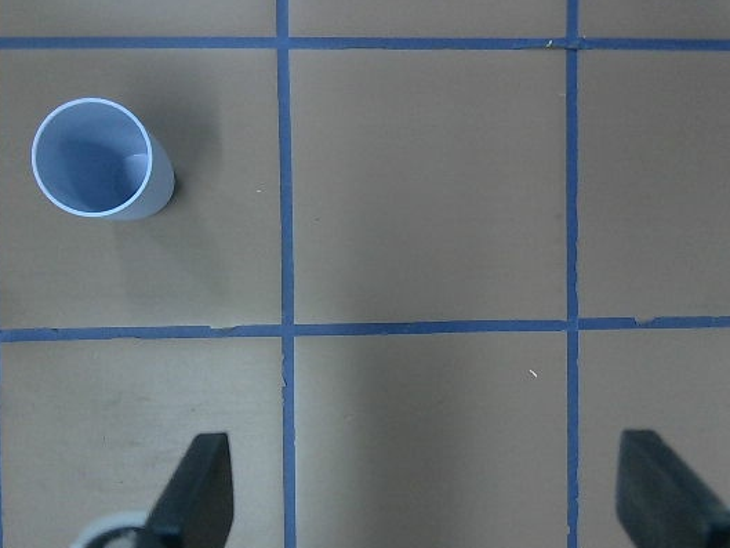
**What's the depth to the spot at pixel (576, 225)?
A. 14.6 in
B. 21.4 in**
B.

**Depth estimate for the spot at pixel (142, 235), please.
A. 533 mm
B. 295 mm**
A.

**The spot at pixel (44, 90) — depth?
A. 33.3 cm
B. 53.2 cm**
B.

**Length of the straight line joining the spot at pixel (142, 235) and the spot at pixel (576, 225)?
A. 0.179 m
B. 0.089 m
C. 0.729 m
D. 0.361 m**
D.

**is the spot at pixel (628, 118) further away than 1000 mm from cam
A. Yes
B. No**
B.

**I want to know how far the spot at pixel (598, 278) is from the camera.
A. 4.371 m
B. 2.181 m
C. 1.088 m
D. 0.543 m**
D.

